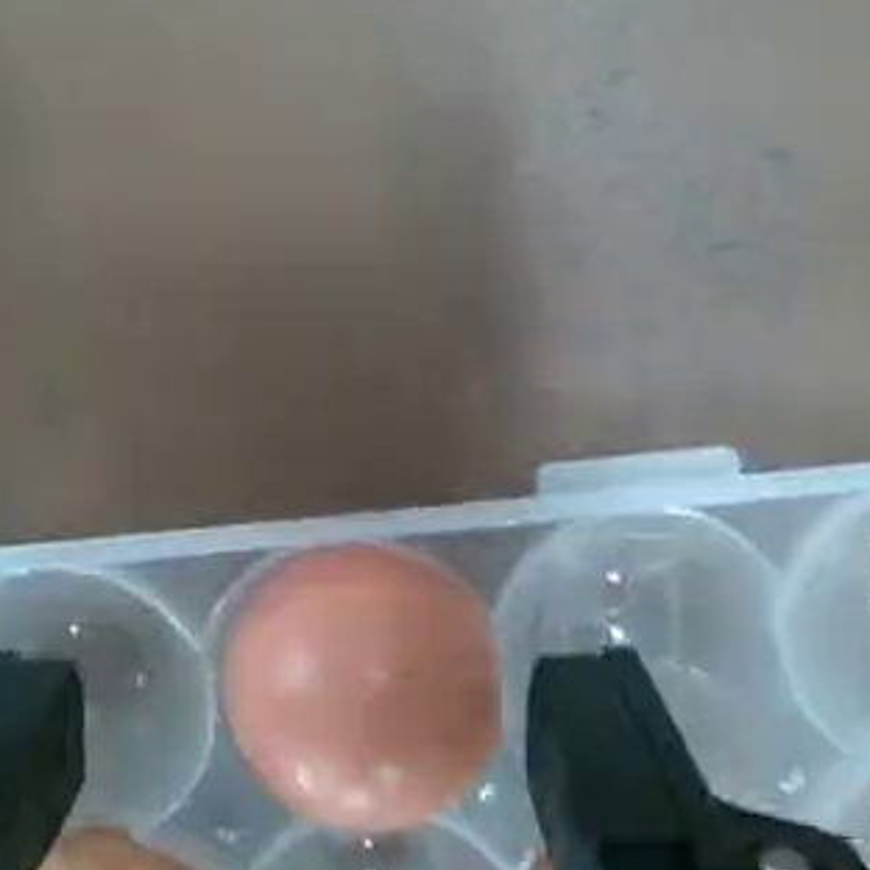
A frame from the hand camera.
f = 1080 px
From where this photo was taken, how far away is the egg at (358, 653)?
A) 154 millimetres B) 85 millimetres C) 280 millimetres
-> A) 154 millimetres
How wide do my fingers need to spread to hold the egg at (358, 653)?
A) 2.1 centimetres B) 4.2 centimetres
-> B) 4.2 centimetres
